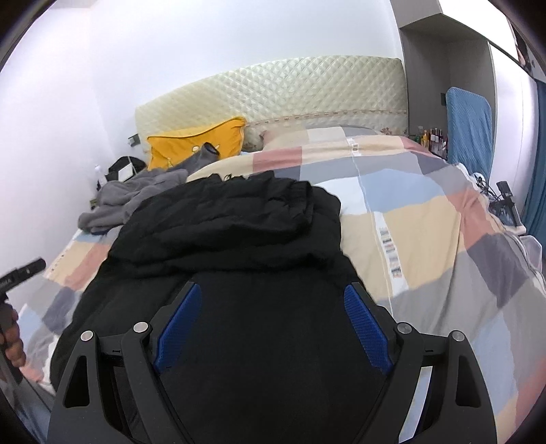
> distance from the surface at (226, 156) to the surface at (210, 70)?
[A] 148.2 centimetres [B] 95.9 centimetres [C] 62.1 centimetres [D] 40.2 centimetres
C
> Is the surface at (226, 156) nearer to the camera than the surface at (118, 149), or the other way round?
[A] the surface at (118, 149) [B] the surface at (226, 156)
B
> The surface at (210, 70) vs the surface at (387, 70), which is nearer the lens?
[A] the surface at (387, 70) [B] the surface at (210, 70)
A
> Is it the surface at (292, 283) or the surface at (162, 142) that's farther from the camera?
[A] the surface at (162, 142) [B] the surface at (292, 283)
A
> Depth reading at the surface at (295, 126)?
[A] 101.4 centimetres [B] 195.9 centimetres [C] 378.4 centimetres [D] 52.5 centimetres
A
